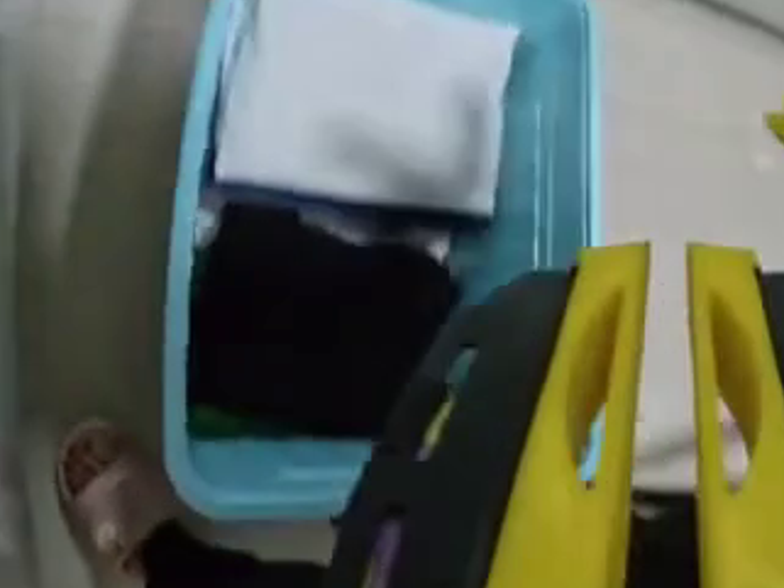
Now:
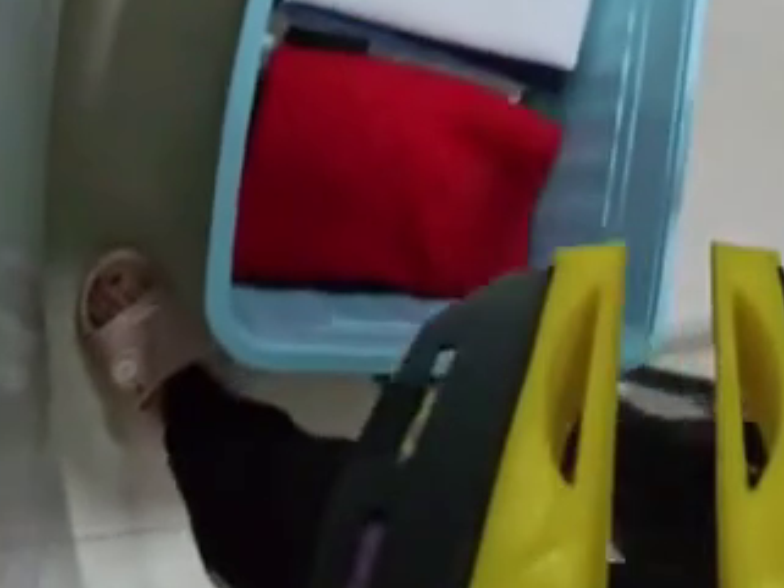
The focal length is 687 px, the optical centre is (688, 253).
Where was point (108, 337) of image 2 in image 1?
[87, 502]
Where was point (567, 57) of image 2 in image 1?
[483, 202]
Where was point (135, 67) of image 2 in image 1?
[89, 248]
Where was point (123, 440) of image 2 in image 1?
out of view
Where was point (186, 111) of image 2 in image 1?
[140, 286]
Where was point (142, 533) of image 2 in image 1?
out of view
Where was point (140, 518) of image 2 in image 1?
out of view
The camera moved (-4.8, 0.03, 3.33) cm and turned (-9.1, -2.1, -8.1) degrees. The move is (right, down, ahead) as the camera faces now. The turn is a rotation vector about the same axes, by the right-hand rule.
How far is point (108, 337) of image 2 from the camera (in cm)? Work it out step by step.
Match in image 1: (87, 502)
Lens distortion: too large to triangulate
Estimated depth ≈ 42.7 cm
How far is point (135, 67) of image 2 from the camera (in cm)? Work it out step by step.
Match in image 1: (89, 248)
Lens distortion: too large to triangulate
Estimated depth ≈ 46.1 cm
